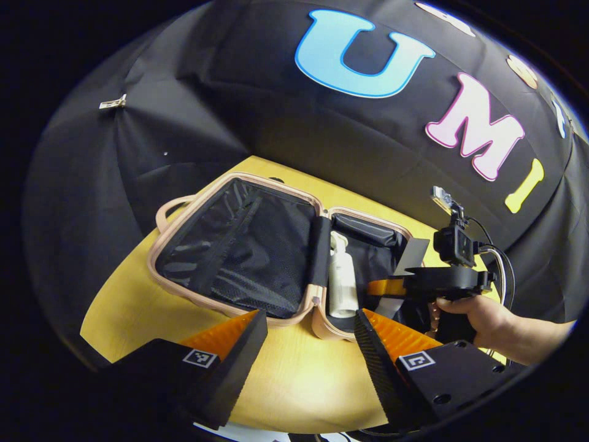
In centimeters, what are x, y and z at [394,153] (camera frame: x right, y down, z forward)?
(26.2, -20.8, 45.6)

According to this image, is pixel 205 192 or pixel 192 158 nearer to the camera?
pixel 205 192

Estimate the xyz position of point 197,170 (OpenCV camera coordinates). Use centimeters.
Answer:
(-34.1, -19.4, 61.1)

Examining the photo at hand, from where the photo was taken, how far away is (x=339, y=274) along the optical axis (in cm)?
33.0

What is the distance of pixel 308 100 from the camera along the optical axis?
1.311 ft

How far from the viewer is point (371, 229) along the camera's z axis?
1.409 ft

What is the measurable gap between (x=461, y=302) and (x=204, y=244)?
35.2 centimetres

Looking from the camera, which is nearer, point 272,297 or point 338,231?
point 272,297

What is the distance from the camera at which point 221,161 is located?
62.4 centimetres

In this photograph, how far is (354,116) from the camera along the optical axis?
16.00 inches

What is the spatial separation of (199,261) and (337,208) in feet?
0.98

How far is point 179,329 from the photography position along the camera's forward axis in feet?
0.66

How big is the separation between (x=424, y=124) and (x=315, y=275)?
0.47 m

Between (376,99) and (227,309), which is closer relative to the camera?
(227,309)

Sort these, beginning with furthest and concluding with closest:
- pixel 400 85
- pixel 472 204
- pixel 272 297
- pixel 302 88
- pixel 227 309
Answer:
1. pixel 472 204
2. pixel 302 88
3. pixel 400 85
4. pixel 272 297
5. pixel 227 309

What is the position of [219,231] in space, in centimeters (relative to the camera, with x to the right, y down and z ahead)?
(-11.7, 1.8, 29.6)

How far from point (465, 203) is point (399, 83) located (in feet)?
1.63

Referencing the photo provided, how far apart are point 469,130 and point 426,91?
0.554 feet

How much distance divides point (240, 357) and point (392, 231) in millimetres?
443

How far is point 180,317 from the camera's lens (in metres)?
0.22

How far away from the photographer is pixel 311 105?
413 mm

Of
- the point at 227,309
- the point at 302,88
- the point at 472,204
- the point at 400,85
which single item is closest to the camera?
the point at 227,309

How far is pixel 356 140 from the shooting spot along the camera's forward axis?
464 millimetres
